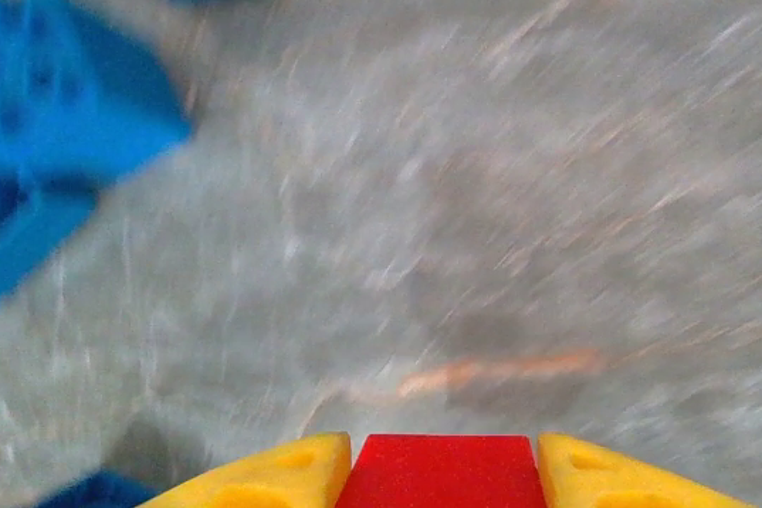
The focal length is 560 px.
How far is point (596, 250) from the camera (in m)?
0.146
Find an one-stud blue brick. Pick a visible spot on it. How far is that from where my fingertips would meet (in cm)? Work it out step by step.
Where the fingertips would meet: pixel (449, 462), depth ≈ 9.3 cm
One-stud blue brick: pixel (83, 105), depth ≈ 12.1 cm
Forward = object depth - fingertip depth = 12.1 - 9.3 = 2.8 cm
Right of the fingertips ≈ -8.1 cm
Down from the fingertips ≈ -6.8 cm
Distance = sqrt(forward^2 + right^2 + down^2) = sqrt(2.8^2 + (-8.1)^2 + (-6.8)^2) = 10.9 cm
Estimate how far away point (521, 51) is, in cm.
14.9
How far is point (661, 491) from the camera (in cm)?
7.1
